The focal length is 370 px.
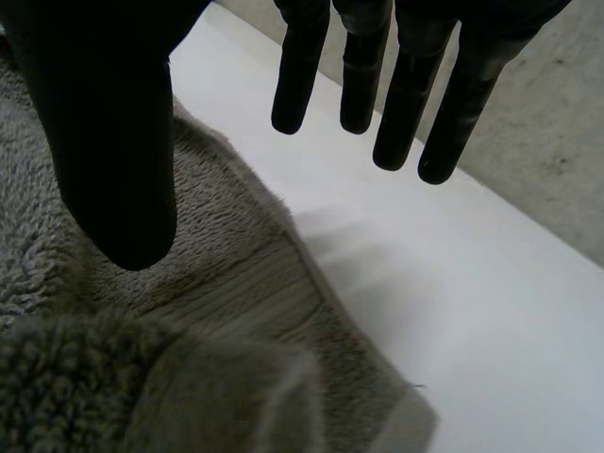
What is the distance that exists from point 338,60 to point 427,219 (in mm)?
415

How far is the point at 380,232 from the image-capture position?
11.62 inches

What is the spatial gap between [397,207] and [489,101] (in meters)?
0.278

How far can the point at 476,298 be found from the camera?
0.949 ft

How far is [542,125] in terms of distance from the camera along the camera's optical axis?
0.464 meters

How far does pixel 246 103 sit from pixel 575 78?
0.386m

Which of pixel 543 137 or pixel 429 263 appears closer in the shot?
pixel 429 263

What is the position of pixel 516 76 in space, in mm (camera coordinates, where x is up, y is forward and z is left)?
(188, 473, -280)

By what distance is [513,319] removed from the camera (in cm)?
29.1

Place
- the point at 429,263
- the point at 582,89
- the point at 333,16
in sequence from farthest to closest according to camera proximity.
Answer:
the point at 333,16 > the point at 582,89 > the point at 429,263

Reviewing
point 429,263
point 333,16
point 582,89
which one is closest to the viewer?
point 429,263

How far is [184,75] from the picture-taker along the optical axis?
0.378 m

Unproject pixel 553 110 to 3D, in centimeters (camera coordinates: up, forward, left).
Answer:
(13.9, 45.4, -31.4)

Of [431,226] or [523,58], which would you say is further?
[523,58]

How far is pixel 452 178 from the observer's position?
18.83 inches

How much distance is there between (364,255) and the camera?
10.52 inches

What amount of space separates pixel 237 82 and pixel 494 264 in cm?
33.1

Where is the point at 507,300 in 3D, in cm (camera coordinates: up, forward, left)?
(-6.4, 30.5, -17.3)

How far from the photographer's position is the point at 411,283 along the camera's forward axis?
26.7cm

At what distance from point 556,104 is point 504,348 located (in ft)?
1.130

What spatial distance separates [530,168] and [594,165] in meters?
0.065

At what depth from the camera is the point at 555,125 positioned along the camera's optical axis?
0.455 meters

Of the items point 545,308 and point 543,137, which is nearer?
point 545,308
